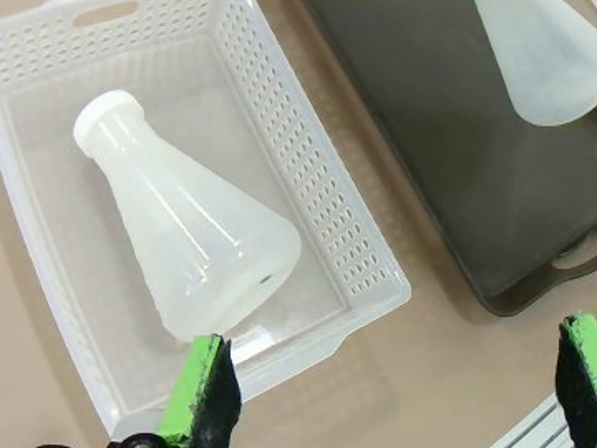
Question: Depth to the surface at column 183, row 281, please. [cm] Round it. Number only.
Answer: 35

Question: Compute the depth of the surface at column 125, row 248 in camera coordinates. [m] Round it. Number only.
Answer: 0.42

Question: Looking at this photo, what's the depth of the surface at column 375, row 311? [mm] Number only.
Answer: 379

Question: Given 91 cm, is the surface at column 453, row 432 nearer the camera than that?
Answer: Yes.

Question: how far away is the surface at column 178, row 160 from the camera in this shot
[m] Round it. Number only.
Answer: 0.39

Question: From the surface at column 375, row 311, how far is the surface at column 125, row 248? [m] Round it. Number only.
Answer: 0.18

